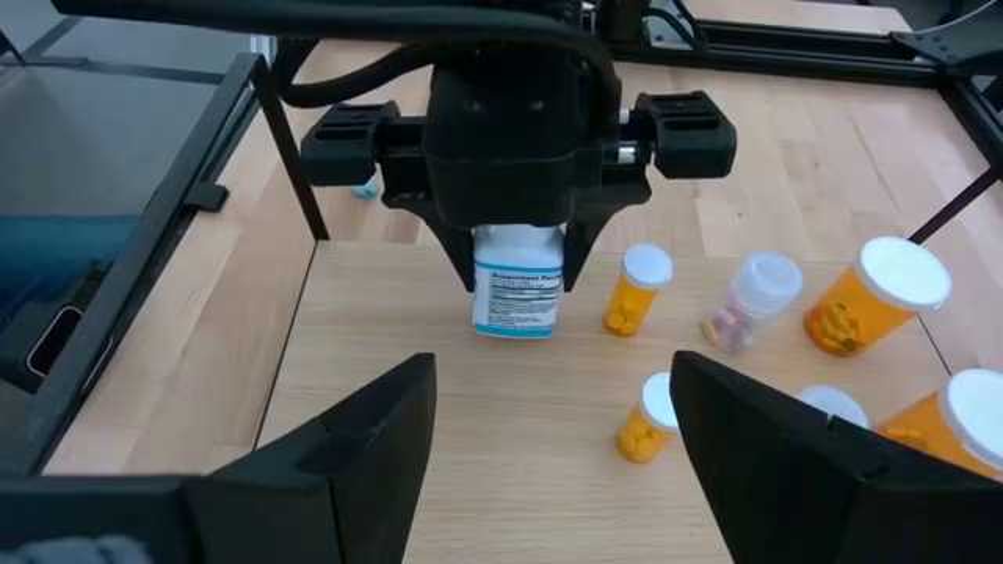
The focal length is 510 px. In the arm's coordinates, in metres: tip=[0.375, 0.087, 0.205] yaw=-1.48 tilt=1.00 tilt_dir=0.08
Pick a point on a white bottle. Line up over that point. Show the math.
White bottle: at (517, 249)
Where the gripper would land: (520, 534)
Gap right in the picture: about -0.002 m
Gap up in the picture: about 0.117 m
Picture right, in the arm's axes = (cos(yaw), sin(yaw)) = (cos(-1.48), sin(-1.48)) = (0.091, -0.996)
Picture up, in the arm's axes = (-sin(yaw), cos(yaw)) = (0.996, 0.091)
Move = gap right * picture right + gap up * picture up = -0.002 * (0.091, -0.996) + 0.117 * (0.996, 0.091) = (0.116, 0.013) m
Target = tip + move = (0.375, 0.087) + (0.116, 0.013) = (0.491, 0.100) m
Length of the move = sqrt(0.116^2 + 0.013^2) = 0.117 m
Lined up before moving (within 0.02 m)? 0.117 >= 0.02, so no
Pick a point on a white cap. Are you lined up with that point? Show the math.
White cap: at (900, 271)
Where the gripper would land: (520, 534)
Gap right in the picture: about 0.201 m
Gap up in the picture: about 0.115 m
Picture right, in the arm's axes = (cos(yaw), sin(yaw)) = (cos(-1.48), sin(-1.48)) = (0.091, -0.996)
Picture up, in the arm's axes = (-sin(yaw), cos(yaw)) = (0.996, 0.091)
Move = gap right * picture right + gap up * picture up = 0.201 * (0.091, -0.996) + 0.115 * (0.996, 0.091) = (0.133, -0.190) m
Target = tip + move = (0.375, 0.087) + (0.133, -0.190) = (0.508, -0.103) m
Length of the move = sqrt(0.133^2 + (-0.190)^2) = 0.232 m
Lined up (within 0.02 m)? 0.232 >= 0.02, so no
